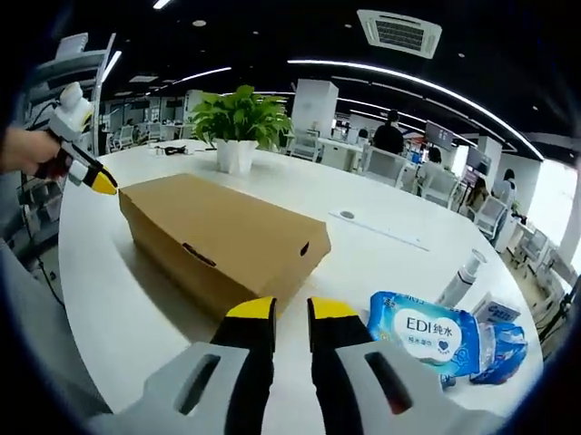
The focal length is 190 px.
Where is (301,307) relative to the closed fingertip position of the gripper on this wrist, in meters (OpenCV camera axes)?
(0.002, 0.066, 0.098)

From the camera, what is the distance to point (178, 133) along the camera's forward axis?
14.966 feet

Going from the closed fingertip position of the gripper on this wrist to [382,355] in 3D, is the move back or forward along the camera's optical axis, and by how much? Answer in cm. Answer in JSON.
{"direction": "back", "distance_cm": 7.8}

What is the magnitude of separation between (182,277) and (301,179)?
61.4 cm

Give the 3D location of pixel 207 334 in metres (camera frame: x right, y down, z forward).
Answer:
(-0.093, 0.134, 0.166)

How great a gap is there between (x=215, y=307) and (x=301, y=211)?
343 millimetres

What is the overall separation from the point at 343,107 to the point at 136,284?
6527 mm

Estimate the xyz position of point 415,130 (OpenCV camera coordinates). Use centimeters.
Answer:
(397.9, -270.3, 478.2)

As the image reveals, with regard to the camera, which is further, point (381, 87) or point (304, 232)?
point (381, 87)

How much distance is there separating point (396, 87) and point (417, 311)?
540.1cm

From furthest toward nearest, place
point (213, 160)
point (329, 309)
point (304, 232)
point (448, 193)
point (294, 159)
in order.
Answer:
1. point (448, 193)
2. point (294, 159)
3. point (213, 160)
4. point (304, 232)
5. point (329, 309)

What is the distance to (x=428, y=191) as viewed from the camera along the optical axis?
195.8 cm

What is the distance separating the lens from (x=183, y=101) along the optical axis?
5.023m

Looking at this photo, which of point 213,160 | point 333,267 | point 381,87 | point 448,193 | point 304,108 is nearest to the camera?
point 333,267

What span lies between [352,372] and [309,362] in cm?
15.4

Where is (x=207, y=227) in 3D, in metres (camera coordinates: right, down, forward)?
(-0.087, 0.014, 0.184)

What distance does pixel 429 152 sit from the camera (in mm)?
2044

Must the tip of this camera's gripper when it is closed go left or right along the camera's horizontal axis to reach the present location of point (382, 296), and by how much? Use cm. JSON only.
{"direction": "right", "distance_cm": 10.5}

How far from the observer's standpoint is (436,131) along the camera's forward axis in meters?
2.162

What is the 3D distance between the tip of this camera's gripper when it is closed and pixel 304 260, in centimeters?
6.8

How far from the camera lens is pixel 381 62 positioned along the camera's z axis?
7.901 ft

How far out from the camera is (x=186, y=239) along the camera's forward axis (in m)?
0.156

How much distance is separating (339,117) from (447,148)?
398.4 centimetres

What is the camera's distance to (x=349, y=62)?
2.872 m

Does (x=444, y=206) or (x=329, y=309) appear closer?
(x=329, y=309)

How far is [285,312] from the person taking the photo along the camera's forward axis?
216mm
